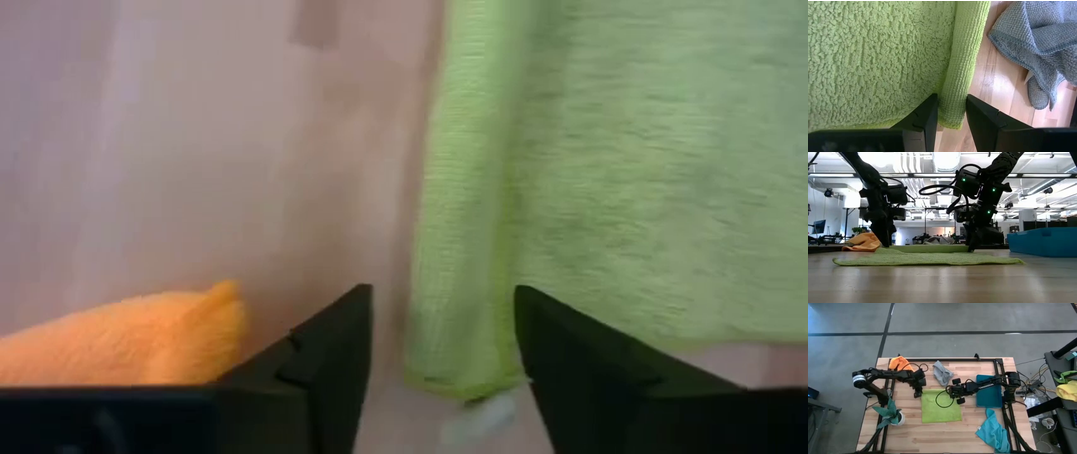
Relative to my fingers, the orange towel seen at <126, 334> is on my left.
